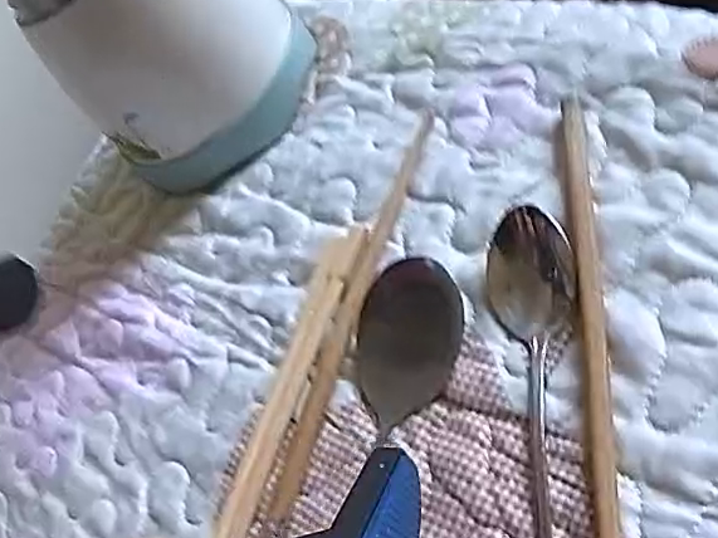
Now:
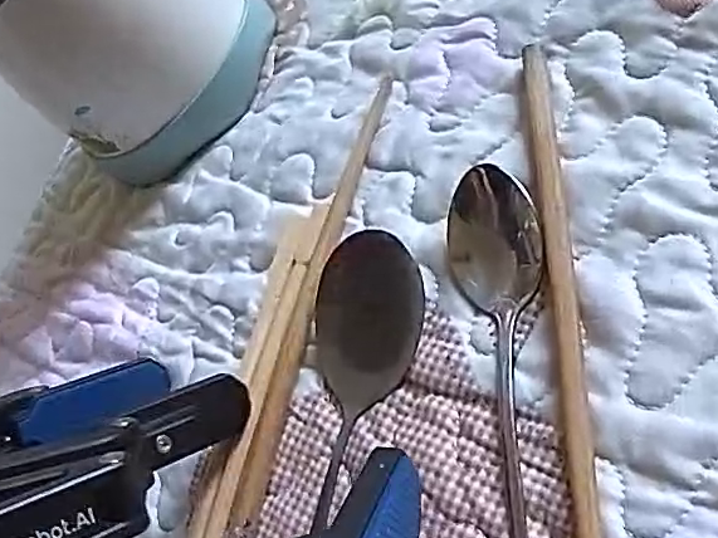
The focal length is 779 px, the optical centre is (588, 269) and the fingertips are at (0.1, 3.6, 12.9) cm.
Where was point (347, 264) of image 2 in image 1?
[391, 287]
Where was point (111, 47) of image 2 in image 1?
[165, 60]
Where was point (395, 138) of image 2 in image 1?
[437, 172]
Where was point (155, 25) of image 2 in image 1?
[208, 44]
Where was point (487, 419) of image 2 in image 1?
[517, 434]
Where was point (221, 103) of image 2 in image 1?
[264, 123]
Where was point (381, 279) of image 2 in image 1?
[423, 303]
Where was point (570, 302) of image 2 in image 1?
[598, 333]
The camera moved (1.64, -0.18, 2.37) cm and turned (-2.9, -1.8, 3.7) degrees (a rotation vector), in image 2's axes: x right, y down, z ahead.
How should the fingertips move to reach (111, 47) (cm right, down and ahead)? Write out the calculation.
In image 1: (165, 60)
Lens distortion: too large to triangulate
Depth by eye ≈ 24.2 cm
Right of the camera ≈ -17.8 cm
Down from the camera ≈ -8.3 cm
Offset = (right, down, depth) − fingertips = (-17.8, -8.3, 24.2) − (0.1, 3.6, 12.9) = (-17.9, -11.9, 11.3) cm
Between the fingers? no
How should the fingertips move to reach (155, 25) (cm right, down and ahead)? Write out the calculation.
In image 1: (208, 44)
Lens distortion: too large to triangulate
Depth by eye ≈ 25.2 cm
Right of the camera ≈ -16.5 cm
Down from the camera ≈ -9.3 cm
Offset = (right, down, depth) − fingertips = (-16.5, -9.3, 25.2) − (0.1, 3.6, 12.9) = (-16.6, -12.9, 12.3) cm
Between the fingers? no
